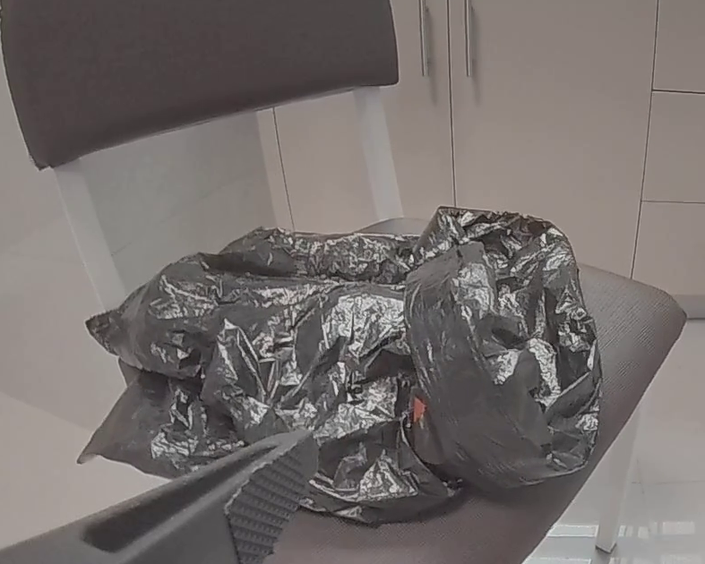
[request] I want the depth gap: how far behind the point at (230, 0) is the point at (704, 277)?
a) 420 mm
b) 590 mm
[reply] a) 420 mm
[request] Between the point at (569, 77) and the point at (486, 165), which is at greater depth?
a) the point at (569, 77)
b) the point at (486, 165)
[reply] b) the point at (486, 165)
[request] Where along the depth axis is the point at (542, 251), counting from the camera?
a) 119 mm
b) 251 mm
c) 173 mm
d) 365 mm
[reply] d) 365 mm
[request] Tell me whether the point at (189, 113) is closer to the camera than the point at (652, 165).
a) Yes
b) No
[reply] a) Yes
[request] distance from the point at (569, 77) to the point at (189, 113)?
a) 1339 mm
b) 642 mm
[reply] b) 642 mm
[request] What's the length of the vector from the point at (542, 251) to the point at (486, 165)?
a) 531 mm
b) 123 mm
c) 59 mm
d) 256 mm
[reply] a) 531 mm
